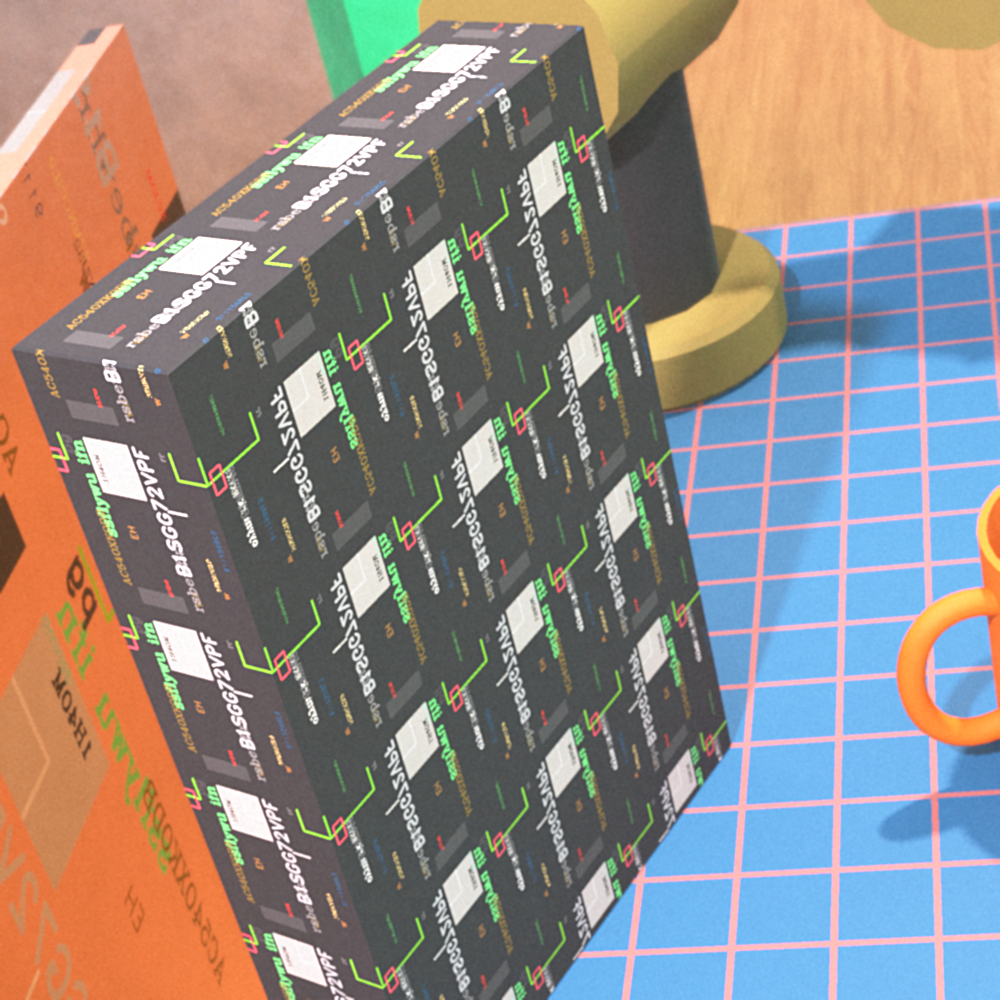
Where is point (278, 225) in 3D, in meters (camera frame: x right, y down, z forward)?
(-0.060, -0.075, 0.588)

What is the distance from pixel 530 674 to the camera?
2.273 feet

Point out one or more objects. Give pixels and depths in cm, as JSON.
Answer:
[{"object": "box", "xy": [401, 526], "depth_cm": 62.2}]

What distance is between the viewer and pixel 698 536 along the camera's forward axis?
3.078ft

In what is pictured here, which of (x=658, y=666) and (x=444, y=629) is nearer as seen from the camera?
(x=444, y=629)

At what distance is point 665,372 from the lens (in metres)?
1.011

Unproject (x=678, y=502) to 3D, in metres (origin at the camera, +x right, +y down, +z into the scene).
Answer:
(0.063, 0.001, 0.757)

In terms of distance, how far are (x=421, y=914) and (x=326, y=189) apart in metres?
0.224

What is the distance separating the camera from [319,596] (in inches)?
23.45

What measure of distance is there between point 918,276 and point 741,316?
0.117 meters

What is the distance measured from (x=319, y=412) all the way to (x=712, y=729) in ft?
0.913

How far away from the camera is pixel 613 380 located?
2.322 ft

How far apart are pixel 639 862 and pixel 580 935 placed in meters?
0.041

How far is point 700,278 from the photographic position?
3.387 feet

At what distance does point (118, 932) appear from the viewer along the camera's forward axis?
1045mm

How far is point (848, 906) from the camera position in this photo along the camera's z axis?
2.427ft

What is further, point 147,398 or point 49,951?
point 49,951

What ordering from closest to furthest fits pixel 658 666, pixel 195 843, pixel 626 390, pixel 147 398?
pixel 147 398, pixel 626 390, pixel 658 666, pixel 195 843
